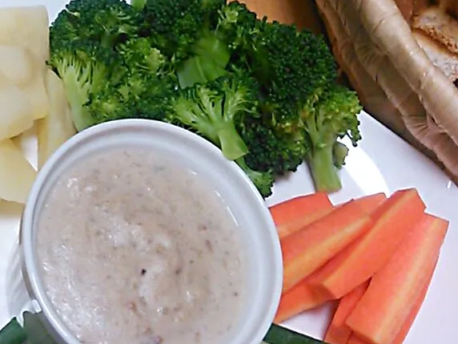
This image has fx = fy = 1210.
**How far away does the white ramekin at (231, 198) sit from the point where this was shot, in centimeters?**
~40.3 centimeters

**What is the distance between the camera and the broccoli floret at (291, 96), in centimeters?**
~43.7 centimeters

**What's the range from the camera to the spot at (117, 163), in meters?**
~0.398 meters

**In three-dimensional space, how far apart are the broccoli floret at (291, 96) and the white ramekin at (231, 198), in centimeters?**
~5.3 centimeters

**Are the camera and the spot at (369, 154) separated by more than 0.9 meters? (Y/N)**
N

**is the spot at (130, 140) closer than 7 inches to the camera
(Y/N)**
N

